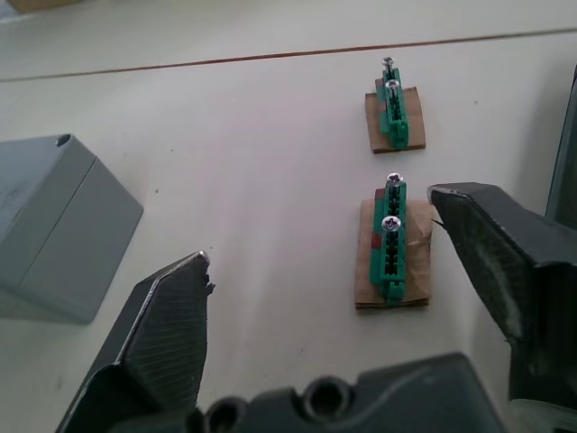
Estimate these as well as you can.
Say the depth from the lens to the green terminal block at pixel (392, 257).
123mm.
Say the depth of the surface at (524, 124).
165mm.
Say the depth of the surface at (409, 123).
171mm.
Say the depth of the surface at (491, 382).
106mm.
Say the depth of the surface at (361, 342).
118mm.
